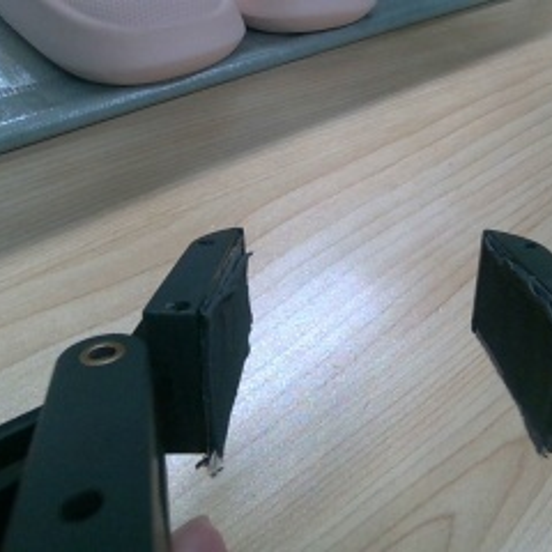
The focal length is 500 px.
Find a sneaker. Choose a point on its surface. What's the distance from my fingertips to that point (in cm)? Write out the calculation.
Where the fingertips would meet: pixel (375, 285), depth: about 11.2 cm
Sneaker: pixel (136, 40), depth: about 19.3 cm
Ahead = object depth - fingertip depth = 19.3 - 11.2 = 8.1 cm
Right of the fingertips: about -8.5 cm
Down from the fingertips: about -9.4 cm
Straight-line distance = sqrt(ahead^2 + right^2 + down^2) = sqrt(8.1^2 + (-8.5)^2 + (-9.4)^2) = 15.0 cm
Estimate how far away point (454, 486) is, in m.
0.158
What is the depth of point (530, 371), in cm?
9.0
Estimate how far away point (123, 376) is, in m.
0.070
